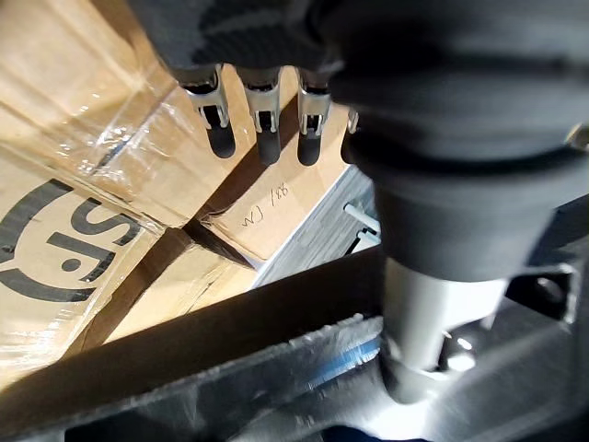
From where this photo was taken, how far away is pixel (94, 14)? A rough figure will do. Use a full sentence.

Pixel (94, 14) appears at a camera distance of 5 in.

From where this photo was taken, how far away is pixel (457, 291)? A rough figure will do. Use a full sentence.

Pixel (457, 291) appears at a camera distance of 3 in.

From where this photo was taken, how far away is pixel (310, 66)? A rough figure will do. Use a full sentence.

Pixel (310, 66) appears at a camera distance of 3 in.

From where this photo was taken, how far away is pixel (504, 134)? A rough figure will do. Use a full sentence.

Pixel (504, 134) appears at a camera distance of 2 in.

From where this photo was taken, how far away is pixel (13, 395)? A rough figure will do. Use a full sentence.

Pixel (13, 395) appears at a camera distance of 4 in.

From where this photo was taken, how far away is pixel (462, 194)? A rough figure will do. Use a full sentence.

Pixel (462, 194) appears at a camera distance of 2 in.

